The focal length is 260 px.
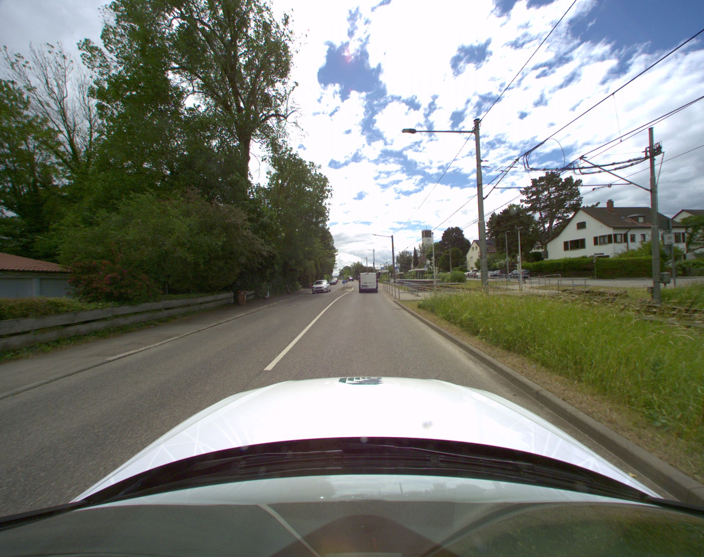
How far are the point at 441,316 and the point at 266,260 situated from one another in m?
13.3

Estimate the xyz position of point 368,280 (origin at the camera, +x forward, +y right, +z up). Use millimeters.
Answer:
(24693, 1040, -364)

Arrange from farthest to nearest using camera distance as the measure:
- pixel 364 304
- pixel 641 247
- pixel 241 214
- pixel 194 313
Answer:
pixel 641 247 > pixel 364 304 > pixel 241 214 > pixel 194 313

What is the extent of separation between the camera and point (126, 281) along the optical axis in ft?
28.2

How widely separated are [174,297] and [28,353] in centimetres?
541

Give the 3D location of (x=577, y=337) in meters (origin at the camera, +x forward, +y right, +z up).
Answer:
(4.03, 3.37, -0.92)

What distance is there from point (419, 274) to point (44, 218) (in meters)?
68.4

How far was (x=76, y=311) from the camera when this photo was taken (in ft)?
23.0

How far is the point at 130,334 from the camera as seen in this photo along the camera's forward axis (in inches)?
307

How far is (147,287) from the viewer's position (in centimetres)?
946

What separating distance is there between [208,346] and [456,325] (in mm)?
6353

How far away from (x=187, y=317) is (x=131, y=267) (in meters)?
3.00

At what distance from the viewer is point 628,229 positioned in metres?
34.9

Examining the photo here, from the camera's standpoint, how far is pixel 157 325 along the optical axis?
9.32m

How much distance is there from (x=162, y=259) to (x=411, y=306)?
1054cm

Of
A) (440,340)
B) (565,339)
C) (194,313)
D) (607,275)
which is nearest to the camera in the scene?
(565,339)

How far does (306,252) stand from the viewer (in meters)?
31.8

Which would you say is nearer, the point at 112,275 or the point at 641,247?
the point at 112,275

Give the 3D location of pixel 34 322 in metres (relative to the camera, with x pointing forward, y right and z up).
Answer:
(6.09, -7.46, -1.05)

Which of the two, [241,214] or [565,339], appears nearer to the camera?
[565,339]

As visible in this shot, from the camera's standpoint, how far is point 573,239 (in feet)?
132

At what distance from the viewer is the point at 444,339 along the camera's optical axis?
20.7 feet

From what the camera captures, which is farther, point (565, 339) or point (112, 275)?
point (112, 275)
